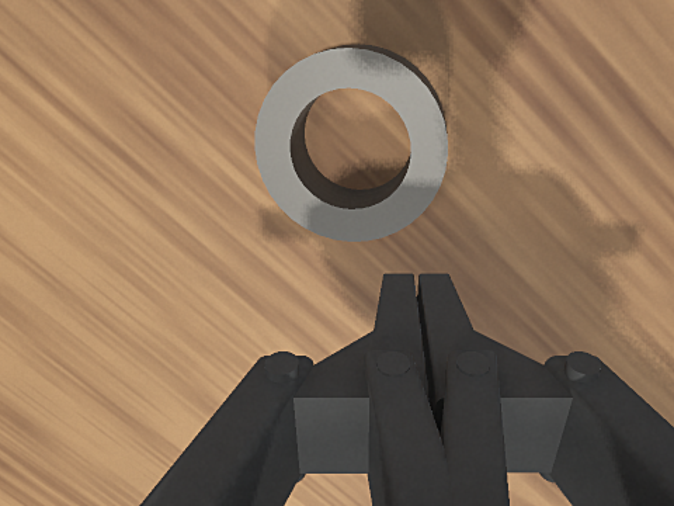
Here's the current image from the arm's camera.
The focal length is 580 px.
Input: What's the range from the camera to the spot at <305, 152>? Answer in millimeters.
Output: 170 millimeters.
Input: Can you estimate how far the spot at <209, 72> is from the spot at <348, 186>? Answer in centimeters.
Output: 5.1 centimeters.
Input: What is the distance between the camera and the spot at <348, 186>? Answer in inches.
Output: 6.9 inches.
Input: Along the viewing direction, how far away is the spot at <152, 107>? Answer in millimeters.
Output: 175 millimeters.
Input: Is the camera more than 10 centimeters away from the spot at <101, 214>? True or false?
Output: True.
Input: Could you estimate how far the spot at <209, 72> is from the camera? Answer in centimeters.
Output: 16.8 centimeters.
